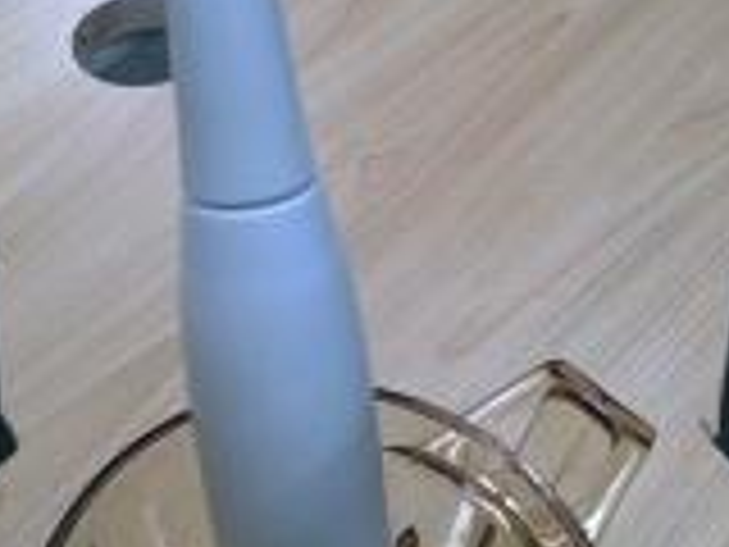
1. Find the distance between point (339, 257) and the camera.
approx. 0.116 m
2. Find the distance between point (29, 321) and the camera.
approx. 0.264 m
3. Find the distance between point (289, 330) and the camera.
approx. 0.112 m
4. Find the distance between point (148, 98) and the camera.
approx. 0.318 m
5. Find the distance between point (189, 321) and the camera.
approx. 0.116 m
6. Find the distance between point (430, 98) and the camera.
approx. 0.325 m
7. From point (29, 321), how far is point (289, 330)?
approx. 0.174 m
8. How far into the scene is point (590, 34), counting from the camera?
approx. 0.349 m
